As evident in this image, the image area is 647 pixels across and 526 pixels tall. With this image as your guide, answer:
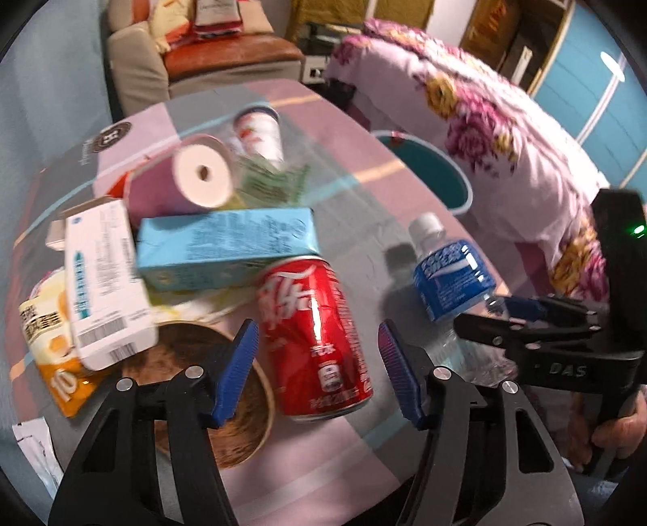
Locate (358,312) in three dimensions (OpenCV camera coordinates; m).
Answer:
(0.034, 0.041, 0.201)

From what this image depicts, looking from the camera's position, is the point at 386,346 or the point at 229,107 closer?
the point at 386,346

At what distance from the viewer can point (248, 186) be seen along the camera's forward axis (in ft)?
0.525

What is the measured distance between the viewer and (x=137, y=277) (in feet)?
0.398

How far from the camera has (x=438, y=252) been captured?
6.94 inches

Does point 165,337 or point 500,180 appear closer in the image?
point 165,337

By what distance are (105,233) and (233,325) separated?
119 mm

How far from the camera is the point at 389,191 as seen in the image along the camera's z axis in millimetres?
276

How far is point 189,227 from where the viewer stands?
0.441 feet

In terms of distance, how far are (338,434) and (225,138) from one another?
35.0 centimetres

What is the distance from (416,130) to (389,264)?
52.0 centimetres

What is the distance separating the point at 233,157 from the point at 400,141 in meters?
0.400

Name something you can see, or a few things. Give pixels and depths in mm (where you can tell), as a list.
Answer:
- light blue carton [226, 247]: 135 mm
- paper roll [194, 177]: 127 mm
- sofa [202, 53]
- wooden bowl [238, 400]
- orange packet [53, 351]
- floral quilt [506, 133]: 368 mm

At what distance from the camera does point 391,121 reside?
2.015 ft

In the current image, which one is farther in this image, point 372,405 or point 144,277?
point 372,405

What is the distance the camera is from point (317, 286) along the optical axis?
13.6 cm

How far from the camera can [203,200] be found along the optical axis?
13.3 cm

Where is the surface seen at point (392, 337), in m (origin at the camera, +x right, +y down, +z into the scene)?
(0.032, 0.031, 0.098)
